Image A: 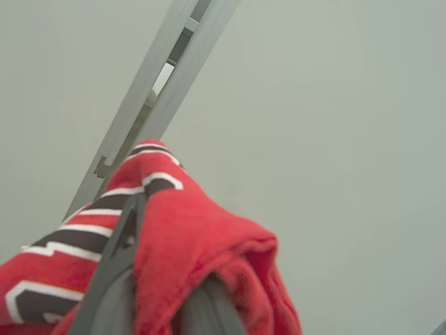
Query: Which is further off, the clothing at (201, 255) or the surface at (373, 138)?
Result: The surface at (373, 138) is further away.
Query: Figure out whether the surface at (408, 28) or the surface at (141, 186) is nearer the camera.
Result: The surface at (141, 186) is closer.
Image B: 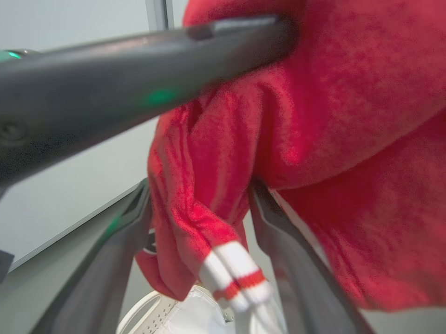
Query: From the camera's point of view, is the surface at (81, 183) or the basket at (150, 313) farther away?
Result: The surface at (81, 183), by depth.
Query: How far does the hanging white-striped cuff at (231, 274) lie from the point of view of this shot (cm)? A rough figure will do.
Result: It's 8 cm away.
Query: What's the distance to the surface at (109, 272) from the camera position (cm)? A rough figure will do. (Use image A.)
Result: The depth is 7 cm.
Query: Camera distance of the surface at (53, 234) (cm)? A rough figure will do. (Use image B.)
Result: 54 cm, roughly.
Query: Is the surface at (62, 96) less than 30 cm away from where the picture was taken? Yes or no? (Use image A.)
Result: No.
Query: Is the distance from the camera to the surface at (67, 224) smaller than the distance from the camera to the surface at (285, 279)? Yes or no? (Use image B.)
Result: No.
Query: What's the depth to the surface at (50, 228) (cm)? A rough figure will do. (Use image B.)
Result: It's about 53 cm away.
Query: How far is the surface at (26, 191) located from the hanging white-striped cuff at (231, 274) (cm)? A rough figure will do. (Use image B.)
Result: Somewhere around 58 cm.
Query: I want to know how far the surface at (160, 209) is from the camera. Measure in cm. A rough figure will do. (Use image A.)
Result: Roughly 9 cm.
